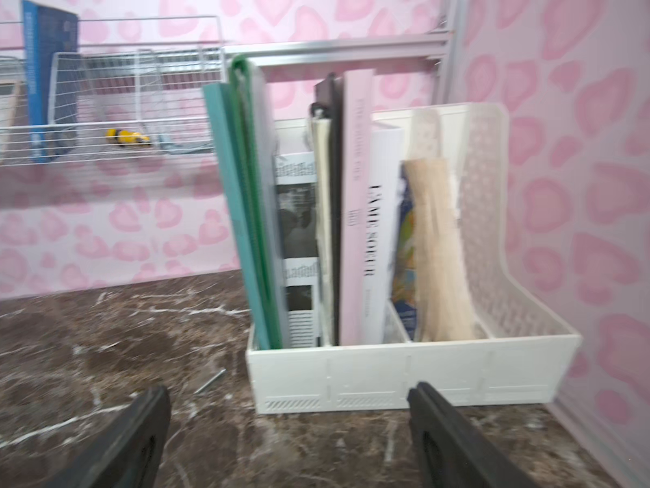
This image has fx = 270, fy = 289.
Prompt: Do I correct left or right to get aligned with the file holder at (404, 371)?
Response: right

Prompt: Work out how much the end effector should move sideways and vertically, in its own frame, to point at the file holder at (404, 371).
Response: 0.122 m to the right, 0.146 m down

